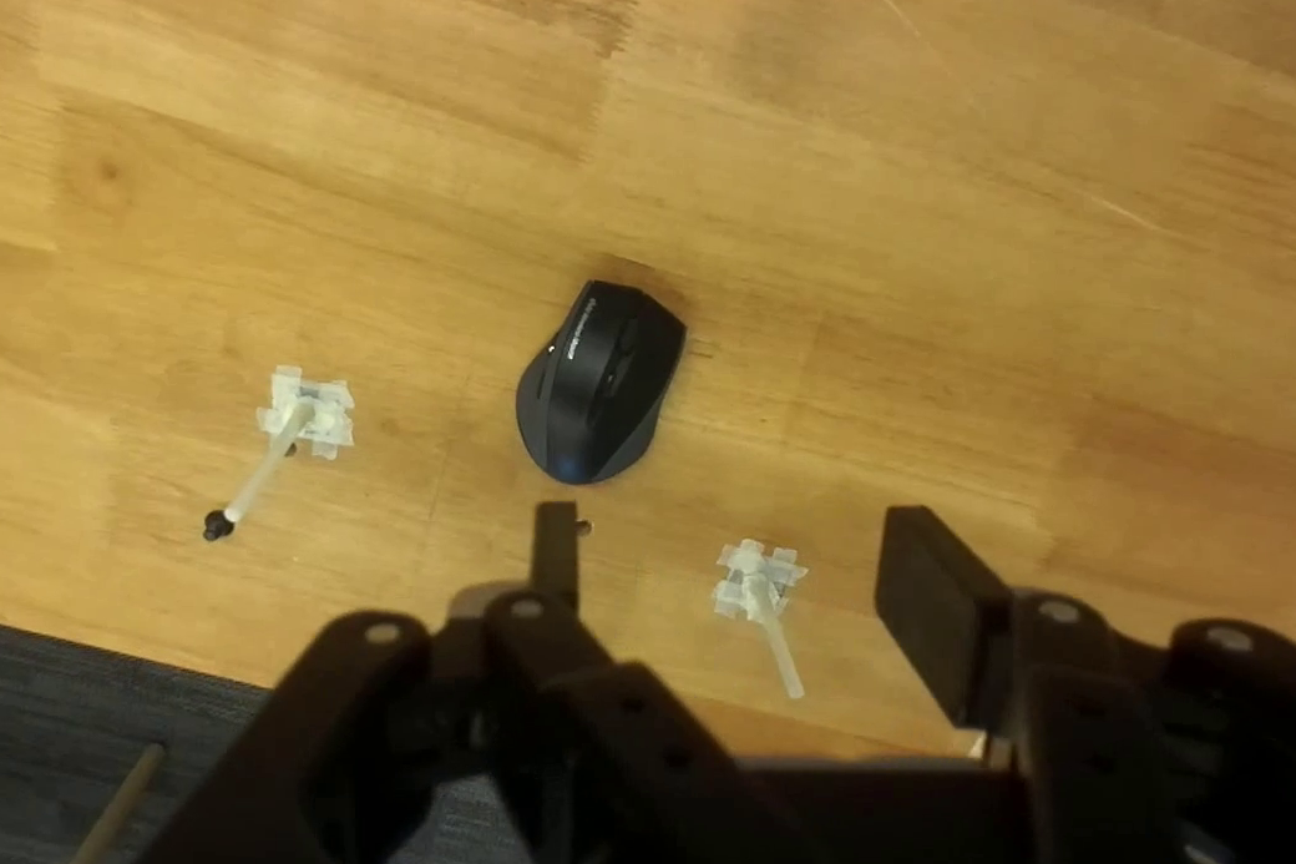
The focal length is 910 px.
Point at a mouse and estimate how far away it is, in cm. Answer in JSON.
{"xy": [590, 390], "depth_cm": 41.9}
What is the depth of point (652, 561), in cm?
48.8
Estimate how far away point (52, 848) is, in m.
1.53
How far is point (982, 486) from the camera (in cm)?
46.7
